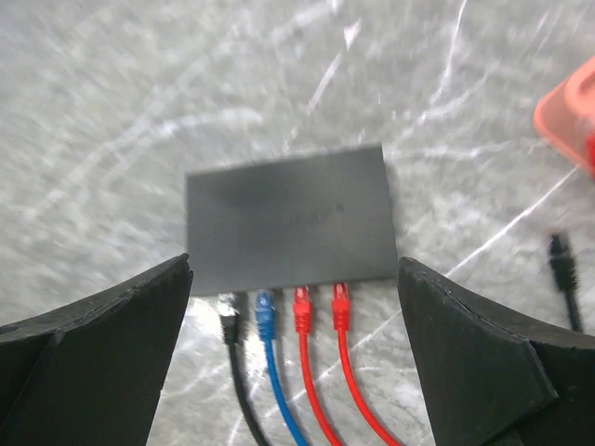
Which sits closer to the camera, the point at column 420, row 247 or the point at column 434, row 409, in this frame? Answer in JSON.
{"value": "point at column 434, row 409"}
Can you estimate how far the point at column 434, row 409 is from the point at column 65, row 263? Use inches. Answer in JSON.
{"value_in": 13.6}
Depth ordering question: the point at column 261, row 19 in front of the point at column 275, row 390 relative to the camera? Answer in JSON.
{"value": false}
